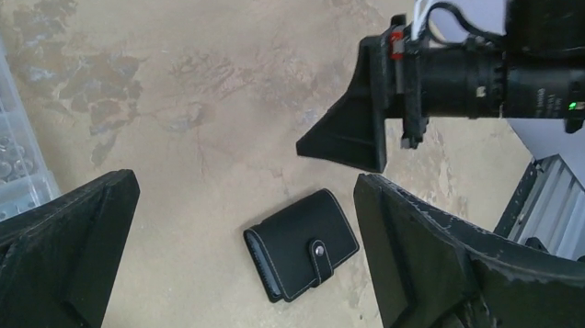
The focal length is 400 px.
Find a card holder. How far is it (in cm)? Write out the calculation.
Location: (301, 242)
Endpoints: (281, 211), (321, 283)
Size in the image = sqrt((321 - 281)**2 + (283 - 211)**2) = 82 px
Actual size ~ 7.8 cm
Depth = focal length * actual size / size in the image = 400 * 7.8 / 82 = 38.0 cm
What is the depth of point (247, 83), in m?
0.450
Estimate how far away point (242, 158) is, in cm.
41.1
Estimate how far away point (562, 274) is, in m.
0.061
